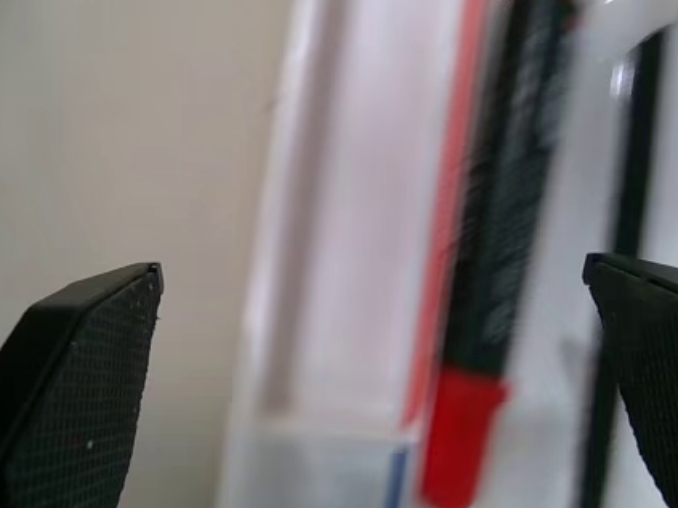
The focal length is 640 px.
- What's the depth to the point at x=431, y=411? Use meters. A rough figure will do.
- 0.15 m
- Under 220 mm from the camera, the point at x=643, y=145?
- yes
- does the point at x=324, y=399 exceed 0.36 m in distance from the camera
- no
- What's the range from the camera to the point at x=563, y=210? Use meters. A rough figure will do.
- 0.16 m
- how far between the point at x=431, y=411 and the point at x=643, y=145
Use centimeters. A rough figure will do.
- 9 cm
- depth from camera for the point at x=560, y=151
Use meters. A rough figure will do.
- 0.16 m
